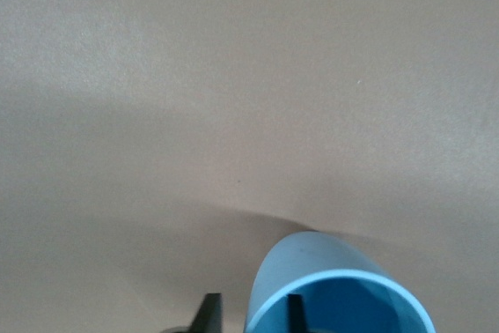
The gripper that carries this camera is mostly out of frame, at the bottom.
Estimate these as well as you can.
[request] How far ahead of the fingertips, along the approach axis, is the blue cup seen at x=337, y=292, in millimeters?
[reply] about 59 mm
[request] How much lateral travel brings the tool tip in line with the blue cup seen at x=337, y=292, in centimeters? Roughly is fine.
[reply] right by 5 cm
